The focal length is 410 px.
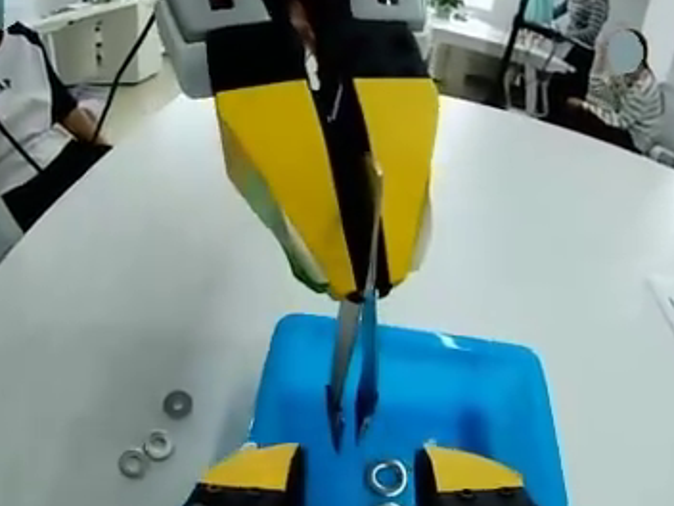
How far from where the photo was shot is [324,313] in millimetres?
249

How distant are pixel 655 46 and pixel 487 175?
159.60 inches

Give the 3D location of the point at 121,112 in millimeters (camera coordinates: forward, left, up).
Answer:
(2397, 1495, 974)

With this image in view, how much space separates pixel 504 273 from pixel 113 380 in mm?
283

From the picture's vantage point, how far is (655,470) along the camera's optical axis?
0.165 m

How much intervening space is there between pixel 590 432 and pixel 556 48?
2.170 m

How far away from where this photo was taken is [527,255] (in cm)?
32.3

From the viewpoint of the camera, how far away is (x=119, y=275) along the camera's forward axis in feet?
0.829

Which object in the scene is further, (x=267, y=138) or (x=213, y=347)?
(x=213, y=347)

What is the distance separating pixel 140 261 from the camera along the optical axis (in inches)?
10.41

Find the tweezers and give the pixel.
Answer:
(345, 344)

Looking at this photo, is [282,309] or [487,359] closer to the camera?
[487,359]

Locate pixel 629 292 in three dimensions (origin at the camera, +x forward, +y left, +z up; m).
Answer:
(0.301, -0.267, -0.034)

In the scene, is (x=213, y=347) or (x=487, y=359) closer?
(x=487, y=359)

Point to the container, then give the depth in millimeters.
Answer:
(477, 384), 185 millimeters

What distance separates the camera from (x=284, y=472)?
0.291 ft

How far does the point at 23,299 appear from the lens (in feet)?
0.722

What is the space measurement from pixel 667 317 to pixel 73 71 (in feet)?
13.687

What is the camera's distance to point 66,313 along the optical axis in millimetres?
219
